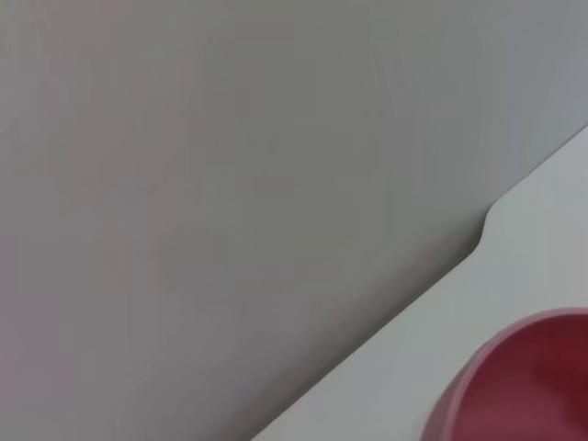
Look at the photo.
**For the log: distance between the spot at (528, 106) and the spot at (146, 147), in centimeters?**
roughly 31.9 centimeters

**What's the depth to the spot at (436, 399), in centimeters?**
Its depth is about 37.5 centimeters.

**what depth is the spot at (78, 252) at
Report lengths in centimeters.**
Its depth is about 29.4 centimeters.

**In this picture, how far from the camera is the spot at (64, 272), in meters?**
I'd say 0.295 meters.

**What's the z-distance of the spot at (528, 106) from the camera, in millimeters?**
Its depth is about 455 millimeters.

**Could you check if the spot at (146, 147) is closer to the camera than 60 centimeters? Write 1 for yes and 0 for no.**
1

